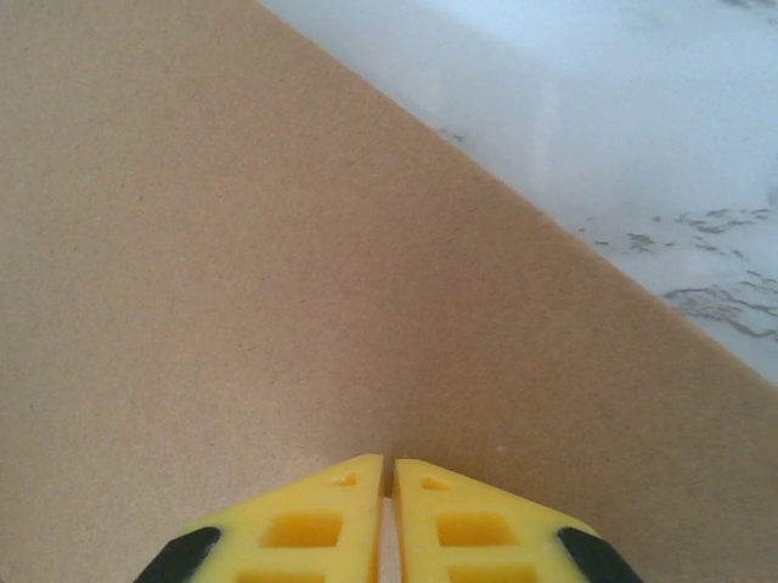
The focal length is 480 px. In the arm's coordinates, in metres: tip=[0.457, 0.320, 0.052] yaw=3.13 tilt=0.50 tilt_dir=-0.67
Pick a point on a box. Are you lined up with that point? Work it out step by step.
Box: pixel (265, 282)
Where the gripper would land: (409, 459)
Error right in the image ≈ -0.033 m
Error up in the image ≈ 0.037 m
Image right, in the arm's axes = (cos(yaw), sin(yaw)) = (cos(3.13), sin(3.13)) = (-1.000, 0.012)
Image up, in the arm's axes = (-sin(yaw), cos(yaw)) = (-0.012, -1.000)
Move = error right × image right + error up × image up = -0.033 × (-1.000, 0.012) + 0.037 × (-0.012, -1.000) = (0.033, -0.037) m
New position = tip + move = (0.457, 0.320) + (0.033, -0.037) = (0.490, 0.283) m
Distance to move = √(0.033² + (-0.037)²) = 0.050 m
Lined up (within 0.02 m)? 0.050 ≥ 0.02, so no
